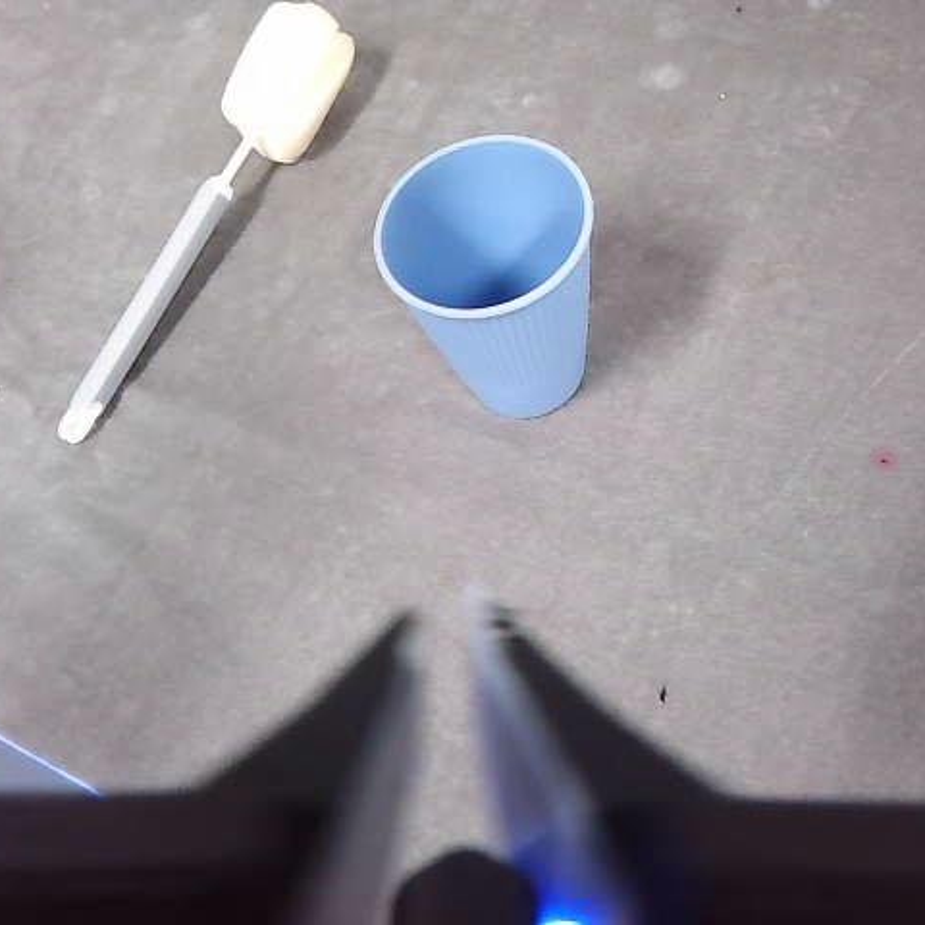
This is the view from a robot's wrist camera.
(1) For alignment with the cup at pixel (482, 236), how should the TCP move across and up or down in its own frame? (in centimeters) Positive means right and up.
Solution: (1.4, 2.6)
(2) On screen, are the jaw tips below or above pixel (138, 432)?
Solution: below
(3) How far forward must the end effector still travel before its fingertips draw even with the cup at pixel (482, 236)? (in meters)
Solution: 0.276
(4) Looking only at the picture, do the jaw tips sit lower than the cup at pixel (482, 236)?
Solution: yes
